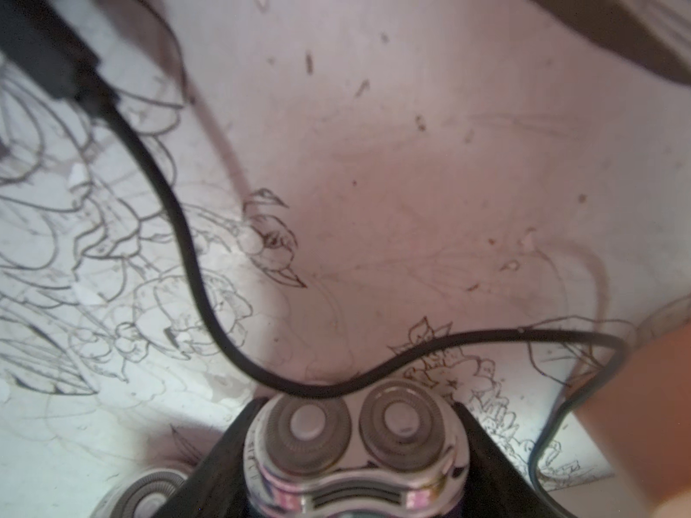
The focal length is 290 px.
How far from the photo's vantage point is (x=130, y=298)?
0.08m

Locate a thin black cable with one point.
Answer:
(189,252)

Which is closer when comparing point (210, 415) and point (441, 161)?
point (441, 161)

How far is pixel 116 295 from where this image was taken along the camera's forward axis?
7.9cm

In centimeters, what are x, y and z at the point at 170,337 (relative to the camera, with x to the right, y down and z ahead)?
(-4.9, 2.1, 8.4)

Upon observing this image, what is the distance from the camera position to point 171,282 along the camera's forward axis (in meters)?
0.08

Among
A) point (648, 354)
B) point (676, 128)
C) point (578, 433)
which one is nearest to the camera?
point (676, 128)

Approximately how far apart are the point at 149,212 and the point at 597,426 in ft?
0.43

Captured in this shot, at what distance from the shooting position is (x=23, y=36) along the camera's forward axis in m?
0.04

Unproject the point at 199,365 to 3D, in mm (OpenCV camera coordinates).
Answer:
(-43, 30, 89)

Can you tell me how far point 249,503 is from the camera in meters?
0.07

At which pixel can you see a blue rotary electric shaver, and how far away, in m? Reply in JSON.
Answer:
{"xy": [350, 443], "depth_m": 0.066}

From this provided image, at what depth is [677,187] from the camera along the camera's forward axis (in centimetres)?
6.3

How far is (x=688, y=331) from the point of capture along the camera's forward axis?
77mm

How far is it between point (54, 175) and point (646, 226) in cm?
13.6

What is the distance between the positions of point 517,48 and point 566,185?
3.0 centimetres

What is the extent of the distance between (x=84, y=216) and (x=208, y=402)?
0.200ft

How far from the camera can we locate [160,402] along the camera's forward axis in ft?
0.32

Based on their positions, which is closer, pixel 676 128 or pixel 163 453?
pixel 676 128
